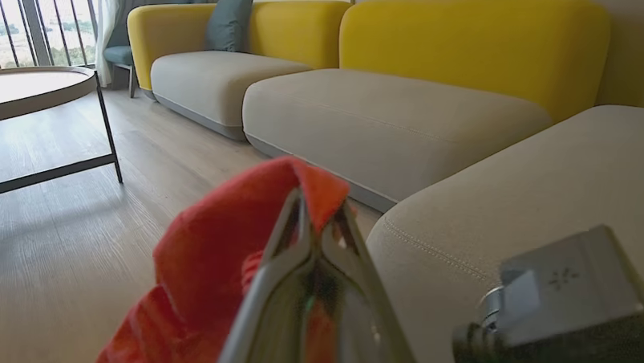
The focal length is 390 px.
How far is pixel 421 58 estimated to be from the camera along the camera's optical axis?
1.572 meters

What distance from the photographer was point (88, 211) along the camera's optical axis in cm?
140.1

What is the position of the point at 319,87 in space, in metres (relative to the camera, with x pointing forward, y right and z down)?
(1.481, -0.012, -0.362)

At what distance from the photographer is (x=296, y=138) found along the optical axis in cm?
148.0

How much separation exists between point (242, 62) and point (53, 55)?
79.65 inches

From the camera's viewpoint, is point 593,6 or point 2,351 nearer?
point 2,351

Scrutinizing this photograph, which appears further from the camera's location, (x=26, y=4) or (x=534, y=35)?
(x=26, y=4)

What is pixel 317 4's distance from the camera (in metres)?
2.009

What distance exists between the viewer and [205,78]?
194.7 cm

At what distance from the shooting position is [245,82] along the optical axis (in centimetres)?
181.3

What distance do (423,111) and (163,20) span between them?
6.872ft

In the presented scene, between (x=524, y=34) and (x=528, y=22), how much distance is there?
3.7cm

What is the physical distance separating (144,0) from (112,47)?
1.629 ft

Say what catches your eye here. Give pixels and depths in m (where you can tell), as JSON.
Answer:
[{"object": "fabric", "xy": [203, 272]}, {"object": "yellow-backed sofa", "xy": [476, 48], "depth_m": 1.378}]

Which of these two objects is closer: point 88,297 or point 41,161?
point 88,297

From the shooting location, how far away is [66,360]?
2.773ft

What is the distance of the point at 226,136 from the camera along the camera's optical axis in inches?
77.32

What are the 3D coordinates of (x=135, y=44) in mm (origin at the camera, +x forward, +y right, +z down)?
(2595, -1264, -926)
